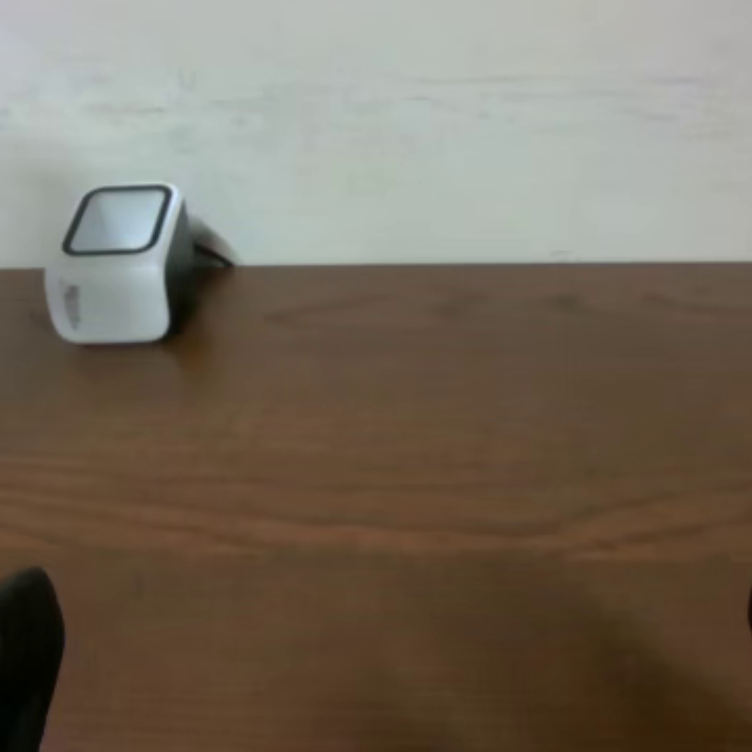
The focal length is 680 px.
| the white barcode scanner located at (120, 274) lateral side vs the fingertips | Left |
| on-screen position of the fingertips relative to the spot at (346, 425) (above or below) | Below |
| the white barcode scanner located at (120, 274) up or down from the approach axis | Down |
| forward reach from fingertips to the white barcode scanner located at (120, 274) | 386 mm |
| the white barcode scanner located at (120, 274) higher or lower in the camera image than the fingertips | Higher |
